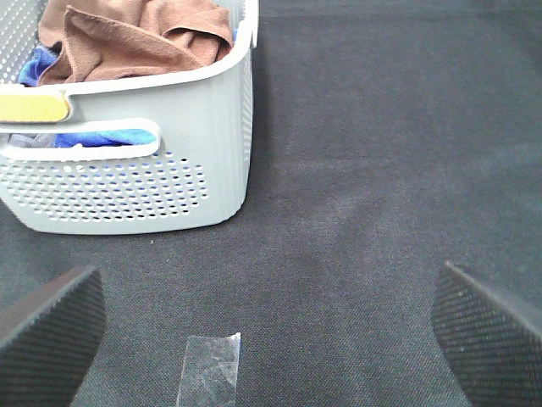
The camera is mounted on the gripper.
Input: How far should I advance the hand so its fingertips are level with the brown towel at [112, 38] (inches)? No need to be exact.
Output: 14 inches in the pointing direction.
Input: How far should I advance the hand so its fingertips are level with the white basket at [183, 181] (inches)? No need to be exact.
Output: 9 inches in the pointing direction.
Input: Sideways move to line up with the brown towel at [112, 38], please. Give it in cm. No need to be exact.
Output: My estimate is 16 centimeters left.
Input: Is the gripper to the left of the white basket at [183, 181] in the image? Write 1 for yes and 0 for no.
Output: 0
